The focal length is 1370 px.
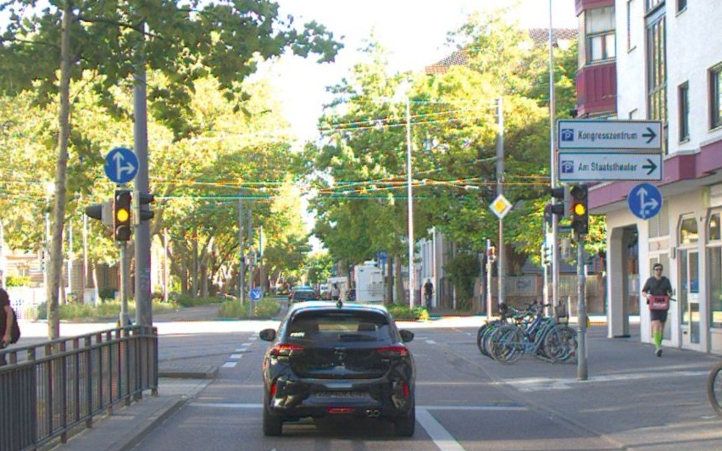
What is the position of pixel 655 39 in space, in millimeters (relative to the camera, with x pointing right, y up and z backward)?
(7215, 4331, -33600)

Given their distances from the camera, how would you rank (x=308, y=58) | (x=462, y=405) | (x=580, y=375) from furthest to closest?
1. (x=580, y=375)
2. (x=462, y=405)
3. (x=308, y=58)

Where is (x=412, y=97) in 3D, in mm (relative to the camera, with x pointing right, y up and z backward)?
(2520, 5981, -67245)

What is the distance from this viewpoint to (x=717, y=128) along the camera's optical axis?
93.6ft

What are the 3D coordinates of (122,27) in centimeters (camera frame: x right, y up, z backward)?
(-285, 225, -1648)

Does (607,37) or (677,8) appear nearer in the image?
(677,8)

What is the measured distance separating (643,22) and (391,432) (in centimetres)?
2095

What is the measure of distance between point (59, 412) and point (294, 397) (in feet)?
8.37

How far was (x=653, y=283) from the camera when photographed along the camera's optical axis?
28.7 m

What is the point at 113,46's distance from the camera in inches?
653

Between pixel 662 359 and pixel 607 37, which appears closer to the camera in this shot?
pixel 662 359

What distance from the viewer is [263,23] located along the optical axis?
54.2 feet

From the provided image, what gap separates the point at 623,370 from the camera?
80.6 ft

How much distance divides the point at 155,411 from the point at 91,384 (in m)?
2.66

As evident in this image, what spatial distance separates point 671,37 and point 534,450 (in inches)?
768

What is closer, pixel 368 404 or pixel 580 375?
pixel 368 404

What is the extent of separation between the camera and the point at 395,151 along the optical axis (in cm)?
6687

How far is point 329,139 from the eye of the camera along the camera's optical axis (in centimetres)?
6715

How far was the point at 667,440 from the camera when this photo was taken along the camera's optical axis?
1435 centimetres

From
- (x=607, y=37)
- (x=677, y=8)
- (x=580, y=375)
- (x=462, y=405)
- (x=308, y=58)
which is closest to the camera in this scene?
(x=308, y=58)

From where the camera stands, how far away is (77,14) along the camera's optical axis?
19183mm

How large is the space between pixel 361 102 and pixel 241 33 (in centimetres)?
5202

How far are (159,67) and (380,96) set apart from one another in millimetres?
52091
